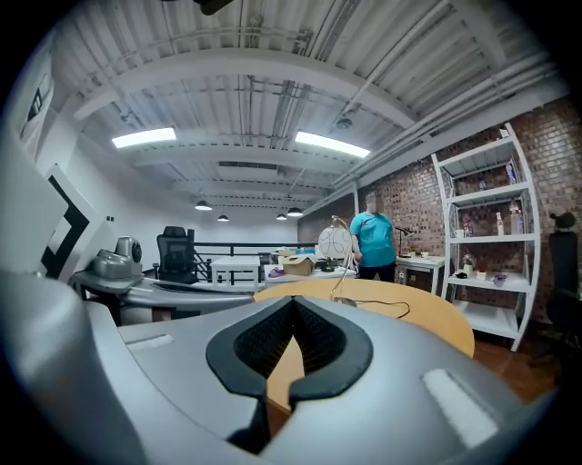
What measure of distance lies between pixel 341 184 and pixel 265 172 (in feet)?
6.917

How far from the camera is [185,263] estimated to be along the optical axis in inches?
67.77

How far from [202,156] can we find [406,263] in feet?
13.253

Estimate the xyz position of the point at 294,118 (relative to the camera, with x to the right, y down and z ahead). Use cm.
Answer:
(2.7, -178.5, 187.2)

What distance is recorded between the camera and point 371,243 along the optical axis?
1.476m

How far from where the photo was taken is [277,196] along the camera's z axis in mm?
4919

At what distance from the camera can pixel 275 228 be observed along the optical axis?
5.007m

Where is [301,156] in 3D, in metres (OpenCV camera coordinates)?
(0.200, -1.610, 2.861)

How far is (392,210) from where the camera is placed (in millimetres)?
2344

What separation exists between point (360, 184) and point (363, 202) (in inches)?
19.32

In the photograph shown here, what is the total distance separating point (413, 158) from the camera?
179.0 centimetres

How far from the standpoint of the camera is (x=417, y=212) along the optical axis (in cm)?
182.1

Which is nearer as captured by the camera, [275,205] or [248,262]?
[248,262]

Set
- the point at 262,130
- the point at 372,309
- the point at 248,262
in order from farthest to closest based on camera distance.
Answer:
the point at 262,130, the point at 248,262, the point at 372,309

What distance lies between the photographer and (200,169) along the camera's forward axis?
11.010ft

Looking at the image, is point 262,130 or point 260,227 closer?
point 262,130

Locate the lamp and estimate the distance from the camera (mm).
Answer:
(335, 242), 477 mm

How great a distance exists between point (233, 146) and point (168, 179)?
3195 mm
